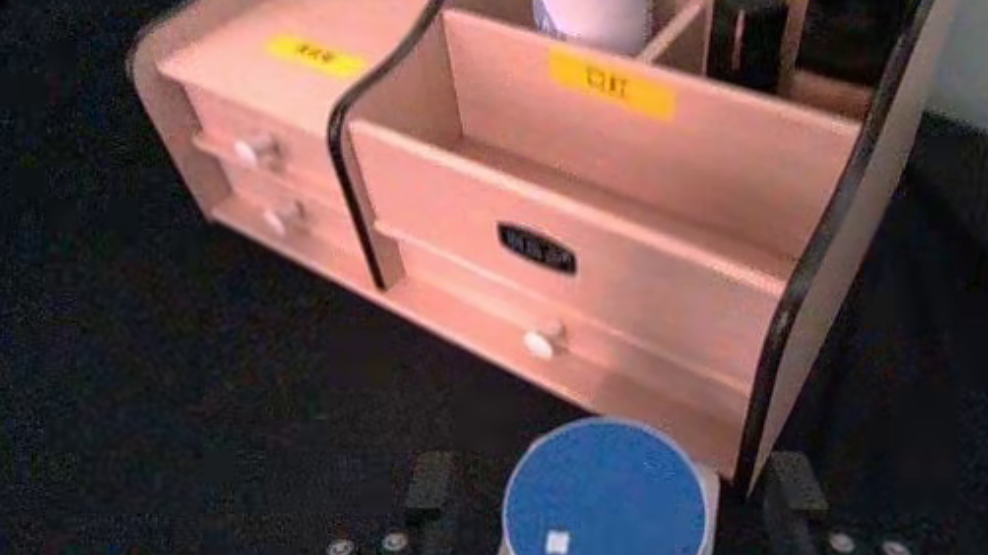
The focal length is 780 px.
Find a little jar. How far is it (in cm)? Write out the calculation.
Position in the image: (607, 516)
Edge pixels: (501, 529), (713, 549)
Apparent size = √((713 - 501)² + (549 - 529)²) = 213 px
True size ≈ 5.4 cm
Distance = focal length × true size / apparent size = 780 × 5.4 / 213 = 19.8 cm
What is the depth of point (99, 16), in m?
0.524
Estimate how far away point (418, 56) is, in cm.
28.8
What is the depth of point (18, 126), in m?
0.434
